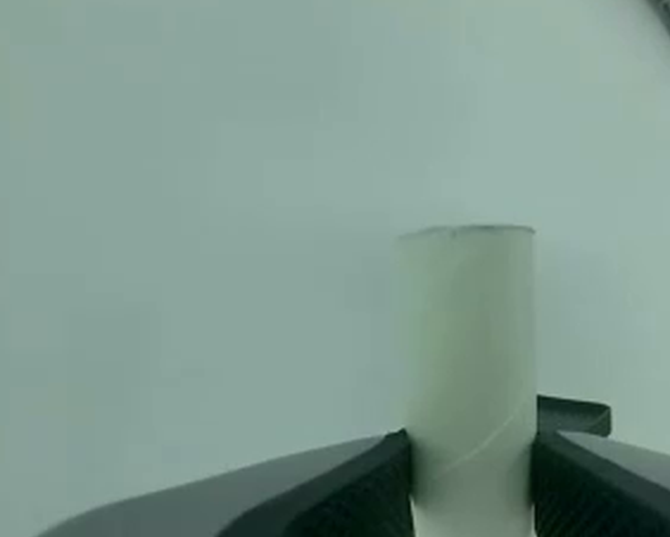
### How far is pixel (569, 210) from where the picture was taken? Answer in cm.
39.0 cm

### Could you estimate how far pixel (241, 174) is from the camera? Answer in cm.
23.5 cm

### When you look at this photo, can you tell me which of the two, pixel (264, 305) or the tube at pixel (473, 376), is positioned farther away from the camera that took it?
Pixel (264, 305)

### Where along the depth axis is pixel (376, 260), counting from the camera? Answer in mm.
266 mm

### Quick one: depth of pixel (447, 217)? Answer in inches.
11.8 in

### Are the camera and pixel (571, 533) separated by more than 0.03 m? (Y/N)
Y

